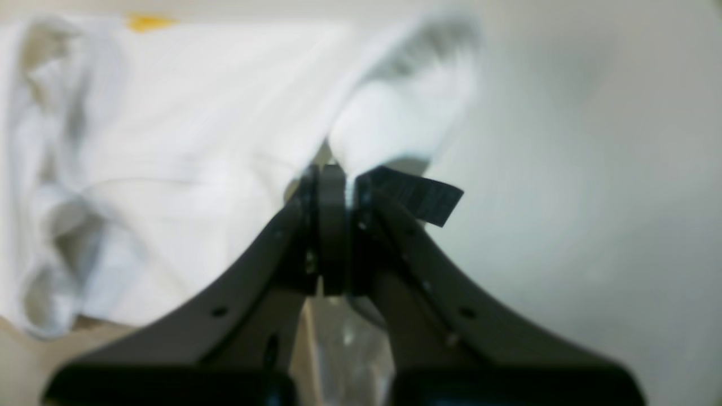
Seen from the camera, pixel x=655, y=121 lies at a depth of 18.8 centimetres.
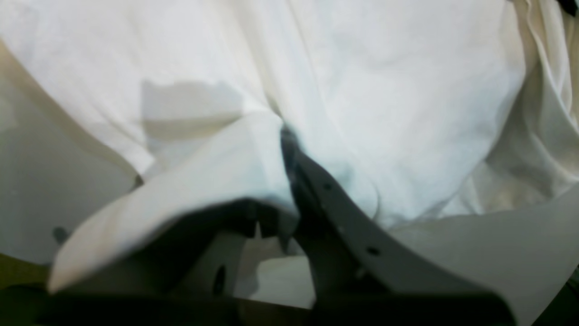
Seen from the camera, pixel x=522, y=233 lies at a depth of 19.4 centimetres.
